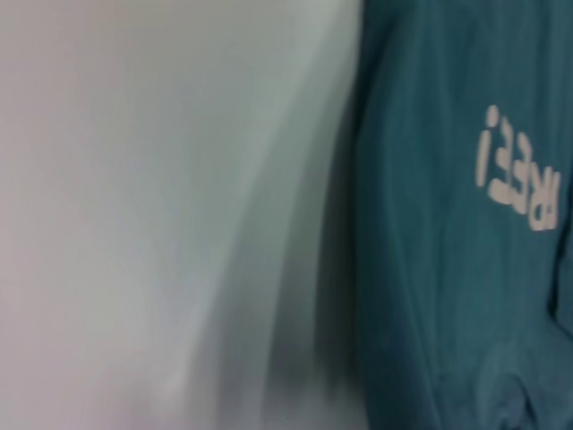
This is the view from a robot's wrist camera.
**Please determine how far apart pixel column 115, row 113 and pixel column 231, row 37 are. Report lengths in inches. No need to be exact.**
2 in

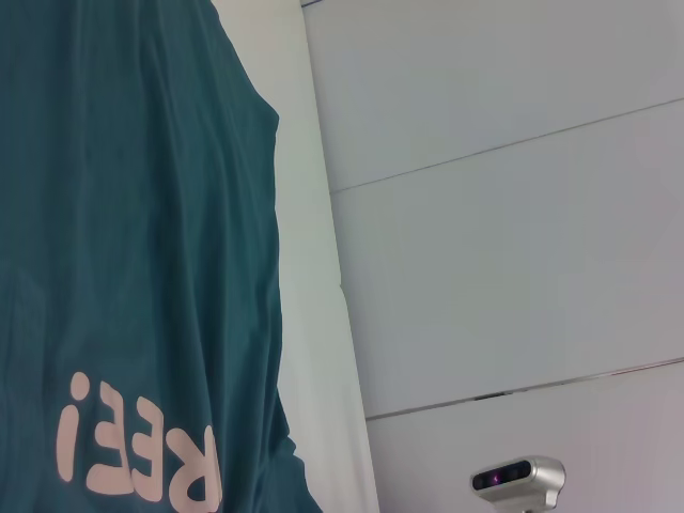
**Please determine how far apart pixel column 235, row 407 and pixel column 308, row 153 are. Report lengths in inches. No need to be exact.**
23 in

